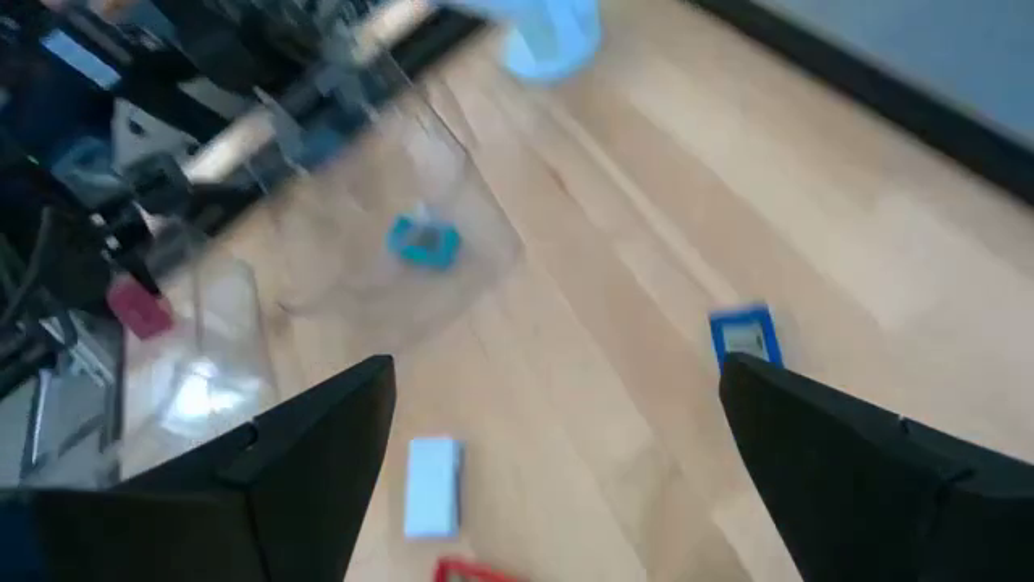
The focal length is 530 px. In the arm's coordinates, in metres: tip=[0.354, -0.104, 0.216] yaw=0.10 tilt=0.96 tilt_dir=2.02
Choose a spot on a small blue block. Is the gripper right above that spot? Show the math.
Small blue block: at (422, 241)
Going straight down, the gripper lands at: (713, 509)
Offset right in the picture ≈ -0.207 m
Offset up in the picture ≈ 0.230 m
Picture right, in the arm's axes = (cos(yaw), sin(yaw)) = (cos(0.10), sin(0.10)) = (0.995, 0.100)
Picture up, in the arm's axes = (-sin(yaw), cos(yaw)) = (-0.100, 0.995)
Move = offset right * picture right + offset up * picture up = -0.207 * (0.995, 0.100) + 0.230 * (-0.100, 0.995) = (-0.229, 0.208) m
New position = tip + move = (0.354, -0.104) + (-0.229, 0.208) = (0.125, 0.104) m
Distance to move = sqrt((-0.229)^2 + 0.208^2) = 0.309 m
Lined up (within 0.02 m)? 0.309 >= 0.02, so no
